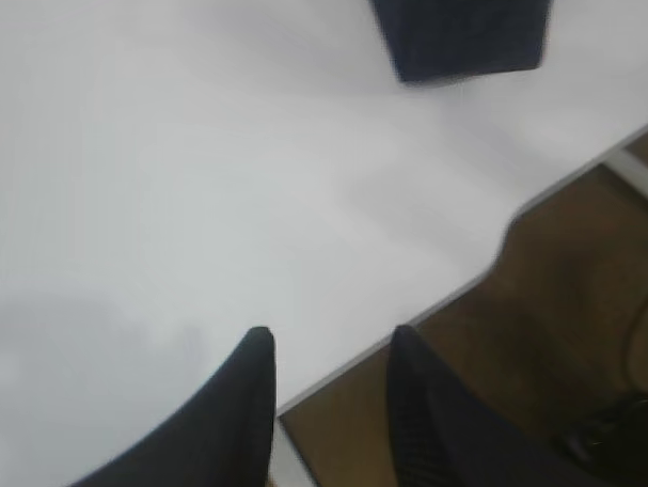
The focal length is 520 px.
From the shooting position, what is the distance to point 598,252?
35.8cm

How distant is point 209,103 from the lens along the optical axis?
0.471 metres

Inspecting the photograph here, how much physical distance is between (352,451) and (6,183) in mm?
379

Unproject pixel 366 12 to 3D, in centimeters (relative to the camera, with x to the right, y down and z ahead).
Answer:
(4.0, -21.7, 48.8)

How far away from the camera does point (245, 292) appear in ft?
1.261

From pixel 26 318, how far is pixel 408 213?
0.301m

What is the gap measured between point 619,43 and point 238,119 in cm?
31.9

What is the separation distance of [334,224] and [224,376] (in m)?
0.304

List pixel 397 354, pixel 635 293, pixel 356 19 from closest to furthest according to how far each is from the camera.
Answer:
pixel 397 354 → pixel 635 293 → pixel 356 19

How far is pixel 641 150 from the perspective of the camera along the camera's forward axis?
384 mm

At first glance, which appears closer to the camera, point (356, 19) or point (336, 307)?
point (336, 307)

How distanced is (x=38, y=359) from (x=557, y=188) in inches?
15.56

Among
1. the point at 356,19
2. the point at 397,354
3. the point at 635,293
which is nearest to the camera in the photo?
the point at 397,354

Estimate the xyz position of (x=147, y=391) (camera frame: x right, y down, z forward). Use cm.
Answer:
(-12.0, 10.1, 36.4)

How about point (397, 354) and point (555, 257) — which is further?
point (555, 257)

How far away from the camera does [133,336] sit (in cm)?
38.3

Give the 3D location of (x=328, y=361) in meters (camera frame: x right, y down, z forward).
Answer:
(0.003, 0.078, 0.351)

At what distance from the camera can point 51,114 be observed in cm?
49.9

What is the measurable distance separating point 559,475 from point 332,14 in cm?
49.4

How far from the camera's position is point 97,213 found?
1.437 feet

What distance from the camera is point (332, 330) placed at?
0.360 meters

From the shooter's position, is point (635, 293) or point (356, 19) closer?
point (635, 293)

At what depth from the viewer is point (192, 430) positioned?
78 mm
